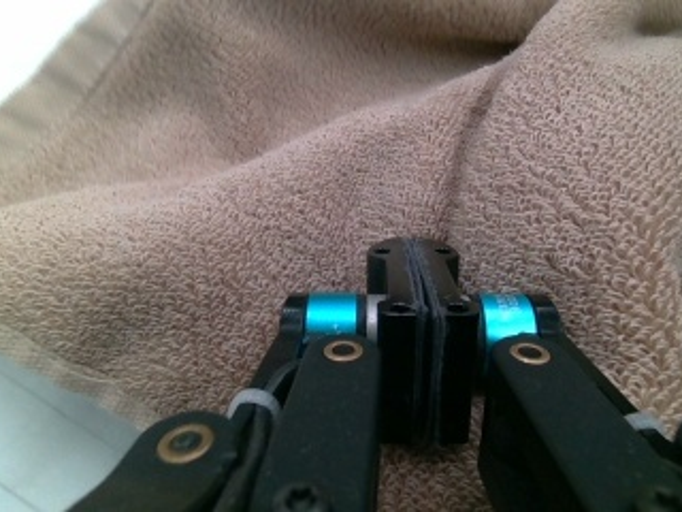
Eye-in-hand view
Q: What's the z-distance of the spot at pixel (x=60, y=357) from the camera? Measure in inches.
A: 4 in
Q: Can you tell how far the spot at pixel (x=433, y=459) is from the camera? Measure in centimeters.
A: 9 cm
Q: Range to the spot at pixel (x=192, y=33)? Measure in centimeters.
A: 17 cm
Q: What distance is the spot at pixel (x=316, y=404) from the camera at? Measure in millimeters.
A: 61 mm
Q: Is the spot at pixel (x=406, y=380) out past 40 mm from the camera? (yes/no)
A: Yes
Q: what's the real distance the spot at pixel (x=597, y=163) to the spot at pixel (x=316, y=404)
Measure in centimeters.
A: 9 cm
